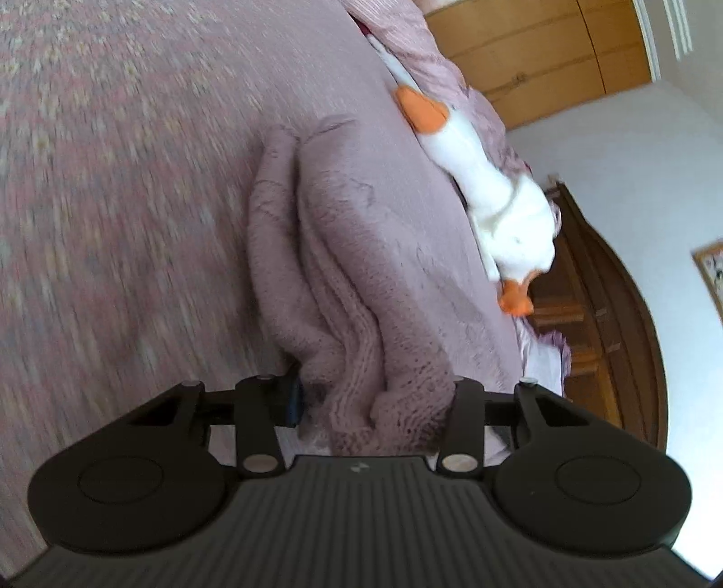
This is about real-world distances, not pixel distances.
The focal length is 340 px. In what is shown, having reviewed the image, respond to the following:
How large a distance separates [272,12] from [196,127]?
243mm

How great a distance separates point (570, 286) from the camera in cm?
148.1

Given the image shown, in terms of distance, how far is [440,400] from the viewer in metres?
0.097

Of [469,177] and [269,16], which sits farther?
[469,177]

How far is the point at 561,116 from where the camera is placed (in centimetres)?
225.8

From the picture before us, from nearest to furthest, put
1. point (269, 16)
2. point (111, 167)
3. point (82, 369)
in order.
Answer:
point (82, 369) < point (111, 167) < point (269, 16)

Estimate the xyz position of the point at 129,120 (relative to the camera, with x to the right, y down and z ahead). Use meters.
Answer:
(-0.103, -0.074, 0.111)

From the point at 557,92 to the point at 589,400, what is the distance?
2.424 m

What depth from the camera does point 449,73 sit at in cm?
78.9

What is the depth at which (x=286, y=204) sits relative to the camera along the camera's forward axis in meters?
0.158

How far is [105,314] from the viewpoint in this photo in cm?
9.1

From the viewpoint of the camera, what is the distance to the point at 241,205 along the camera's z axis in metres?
0.164

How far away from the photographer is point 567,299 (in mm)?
1442

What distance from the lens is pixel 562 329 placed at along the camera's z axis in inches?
54.15

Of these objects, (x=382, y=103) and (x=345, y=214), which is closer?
(x=345, y=214)

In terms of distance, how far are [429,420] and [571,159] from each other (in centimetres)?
262.3

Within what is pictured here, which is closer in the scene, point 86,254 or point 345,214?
point 86,254

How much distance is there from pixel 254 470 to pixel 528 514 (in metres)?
0.052

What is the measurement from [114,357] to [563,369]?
4.978 feet

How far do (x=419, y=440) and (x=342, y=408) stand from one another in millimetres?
27

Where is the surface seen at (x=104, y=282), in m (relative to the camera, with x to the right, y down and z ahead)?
(-0.090, -0.002, 0.094)

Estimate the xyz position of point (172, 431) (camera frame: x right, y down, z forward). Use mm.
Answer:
(-45, 34, 66)

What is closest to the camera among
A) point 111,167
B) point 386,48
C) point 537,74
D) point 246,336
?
point 111,167
